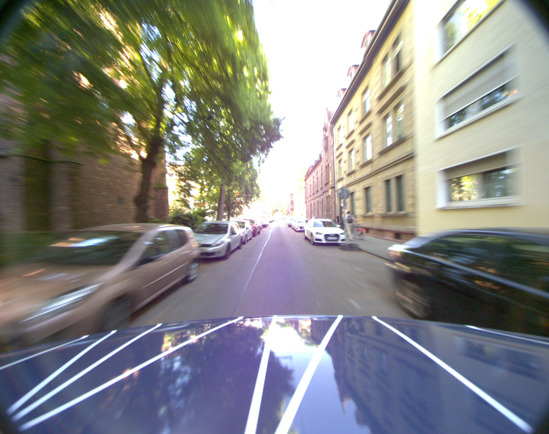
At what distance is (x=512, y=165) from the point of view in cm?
514

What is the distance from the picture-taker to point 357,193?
15194mm

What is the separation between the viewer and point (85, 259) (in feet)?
9.70

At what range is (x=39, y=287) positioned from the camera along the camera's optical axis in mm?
2364

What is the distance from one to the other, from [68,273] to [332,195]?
2104 centimetres

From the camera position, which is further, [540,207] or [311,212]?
[311,212]

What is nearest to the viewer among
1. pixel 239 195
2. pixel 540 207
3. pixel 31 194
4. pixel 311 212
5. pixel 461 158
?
pixel 540 207

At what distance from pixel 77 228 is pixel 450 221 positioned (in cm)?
1885

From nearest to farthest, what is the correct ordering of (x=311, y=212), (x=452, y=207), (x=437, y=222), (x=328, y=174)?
1. (x=452, y=207)
2. (x=437, y=222)
3. (x=328, y=174)
4. (x=311, y=212)

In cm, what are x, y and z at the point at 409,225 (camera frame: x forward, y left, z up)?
(904, -629, -30)

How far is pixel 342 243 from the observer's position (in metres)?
10.3

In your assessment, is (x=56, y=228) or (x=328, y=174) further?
(x=328, y=174)

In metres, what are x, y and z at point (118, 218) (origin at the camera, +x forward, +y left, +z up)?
(16.09, 13.15, 0.03)

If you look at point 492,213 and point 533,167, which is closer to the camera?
point 533,167

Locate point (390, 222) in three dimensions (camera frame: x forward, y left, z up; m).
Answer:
(10.63, -6.32, -0.20)

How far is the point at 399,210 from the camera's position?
10.0 metres

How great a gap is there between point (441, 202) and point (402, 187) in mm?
2730

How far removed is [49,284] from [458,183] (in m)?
10.6

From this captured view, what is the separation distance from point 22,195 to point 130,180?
7.83 m

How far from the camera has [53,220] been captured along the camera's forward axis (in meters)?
11.3

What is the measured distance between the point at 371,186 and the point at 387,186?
1.77m

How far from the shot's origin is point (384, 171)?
1100 centimetres

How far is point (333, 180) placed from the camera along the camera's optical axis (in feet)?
68.3
